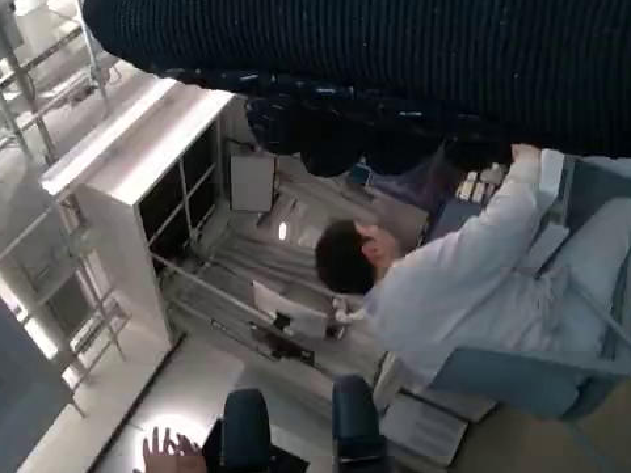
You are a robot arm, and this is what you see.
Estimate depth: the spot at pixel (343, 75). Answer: About 8.6 centimetres
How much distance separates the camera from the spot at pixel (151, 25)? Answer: About 9.3 centimetres
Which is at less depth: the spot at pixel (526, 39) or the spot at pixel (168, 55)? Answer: The spot at pixel (526, 39)
